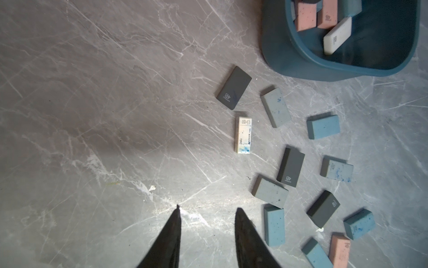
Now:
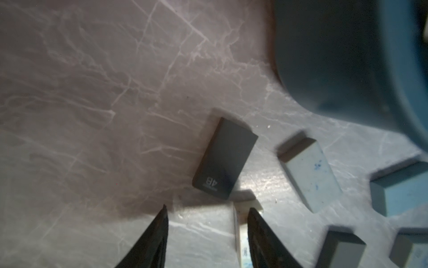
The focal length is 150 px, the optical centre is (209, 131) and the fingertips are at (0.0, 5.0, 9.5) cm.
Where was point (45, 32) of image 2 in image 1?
[160, 10]
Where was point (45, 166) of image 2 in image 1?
[140, 73]
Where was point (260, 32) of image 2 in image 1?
[255, 34]
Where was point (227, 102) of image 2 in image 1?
[237, 62]
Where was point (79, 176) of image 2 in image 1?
[156, 83]
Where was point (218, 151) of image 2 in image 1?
[232, 81]
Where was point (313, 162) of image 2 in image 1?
[277, 98]
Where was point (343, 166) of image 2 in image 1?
[293, 109]
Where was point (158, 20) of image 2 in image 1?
[211, 18]
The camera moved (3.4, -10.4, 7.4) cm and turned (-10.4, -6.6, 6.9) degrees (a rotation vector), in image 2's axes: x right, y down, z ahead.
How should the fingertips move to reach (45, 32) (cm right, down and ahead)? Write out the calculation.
In image 1: (160, 10)
Lens distortion: small
With the camera's turn undone = (160, 10) rotated by (10.4, 6.6, -6.9) degrees = (154, -29)
Shift in x = 154 - 45 = 109 px
Pixels from centre = 154 - 209 = -55 px
Depth = (focal length * move right - pixels from centre * move ahead) / shift = (150 * 3.4 - (-55) * 7.4) / 109 = (510 - (-407)) / 109 = 917 / 109 = 8.4 cm
Right of the camera: about -9.2 cm
Down from the camera: about -5.2 cm
Offset = (right, down, depth) - fingertips = (-9.2, -5.2, 8.4) - (0.0, 5.0, 9.5) = (-9.2, -10.2, -1.1) cm
Would closing now pinch that exact spot? no
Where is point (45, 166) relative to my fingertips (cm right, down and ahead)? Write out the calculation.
In image 1: (140, 73)
Lens distortion: small, but non-square pixels can throw off triangulation
Depth by eye: about 9.3 cm
Right of the camera: about -10.2 cm
Down from the camera: about 2.0 cm
Offset = (right, down, depth) - fingertips = (-10.2, 2.0, 9.3) - (0.0, 5.0, 9.5) = (-10.2, -3.0, -0.2) cm
Would closing now pinch that exact spot? no
